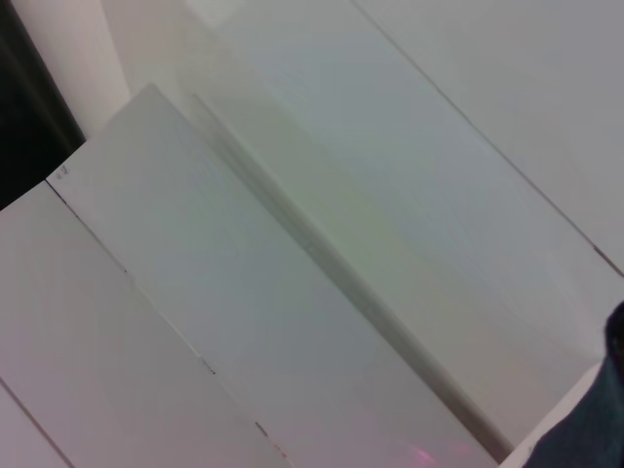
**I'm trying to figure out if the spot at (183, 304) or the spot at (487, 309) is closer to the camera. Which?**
the spot at (487, 309)

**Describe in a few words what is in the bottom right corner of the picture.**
A dark, blue-grey object

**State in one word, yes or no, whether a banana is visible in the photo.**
No

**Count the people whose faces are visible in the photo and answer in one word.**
Zero

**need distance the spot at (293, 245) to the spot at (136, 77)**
about 0.59 m

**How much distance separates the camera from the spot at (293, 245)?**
about 1.30 m

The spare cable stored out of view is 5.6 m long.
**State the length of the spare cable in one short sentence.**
The spare cable is 5.6 m long.

